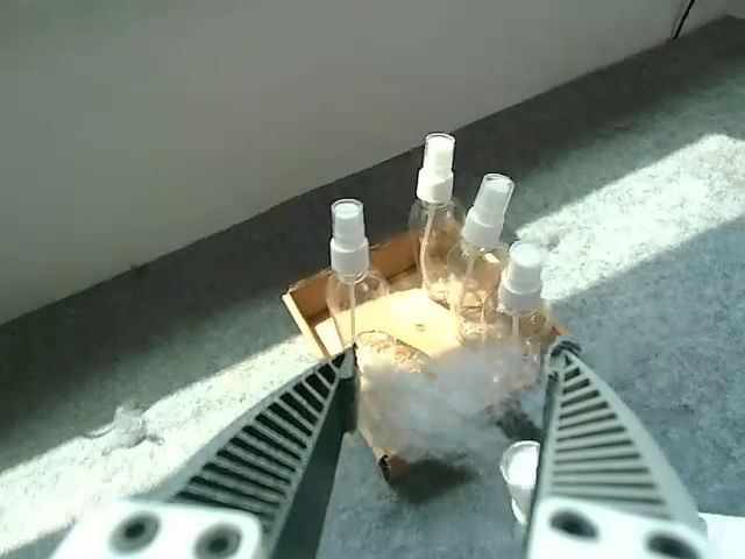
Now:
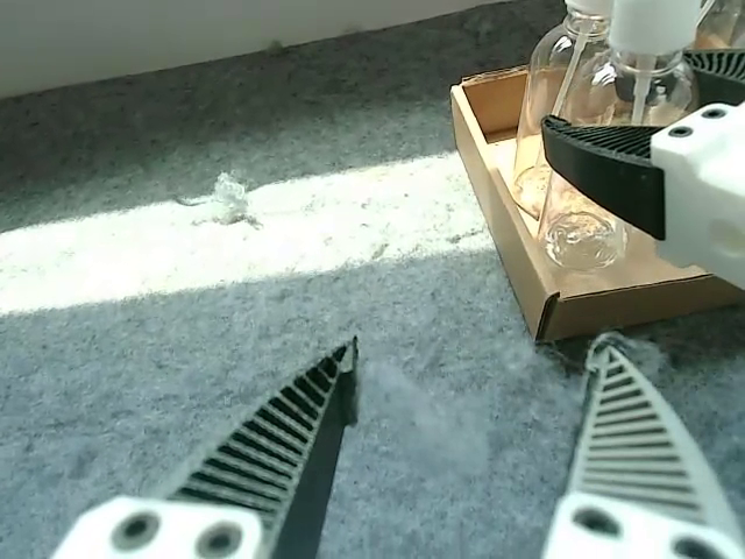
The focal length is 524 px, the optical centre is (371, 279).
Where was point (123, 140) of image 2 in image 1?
[21, 389]
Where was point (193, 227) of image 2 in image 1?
[104, 457]
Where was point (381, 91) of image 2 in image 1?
[233, 291]
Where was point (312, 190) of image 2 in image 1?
[196, 397]
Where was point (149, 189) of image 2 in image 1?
[57, 430]
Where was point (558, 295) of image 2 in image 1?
[385, 456]
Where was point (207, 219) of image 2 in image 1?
[115, 446]
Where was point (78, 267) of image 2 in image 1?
[14, 522]
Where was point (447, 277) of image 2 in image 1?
hidden
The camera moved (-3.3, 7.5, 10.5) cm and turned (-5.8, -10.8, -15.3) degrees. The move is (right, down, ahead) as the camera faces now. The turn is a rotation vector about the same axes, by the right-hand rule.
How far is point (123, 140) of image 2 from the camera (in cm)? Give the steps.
In image 1: (21, 389)
Lens distortion: small
Corrected for the turn = (21, 389) rotated by (5.8, 10.8, 15.3) degrees = (143, 254)
Parallax in y = 254 − 140 = 114 px
Pixels from centre = 254 − 279 = -25 px
Depth = (focal length × move down − pixels from centre × move ahead) ÷ parallax = (524 × 7.5 − (-25) × 10.5) ÷ 114 = (3930 − (-262.5)) ÷ 114 = 4192.5 ÷ 114 = 36.8 cm
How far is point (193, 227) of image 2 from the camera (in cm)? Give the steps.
In image 1: (104, 457)
Lens distortion: small
Corrected for the turn = (104, 457) rotated by (5.8, 10.8, 15.3) degrees = (196, 333)
Parallax in y = 333 − 227 = 106 px
Pixels from centre = 333 − 279 = 54 px
Depth = (focal length × move down − pixels from centre × move ahead) ÷ parallax = (524 × 7.5 − 54 × 10.5) ÷ 106 = (3930 − 567) ÷ 106 = 3363 ÷ 106 = 31.7 cm
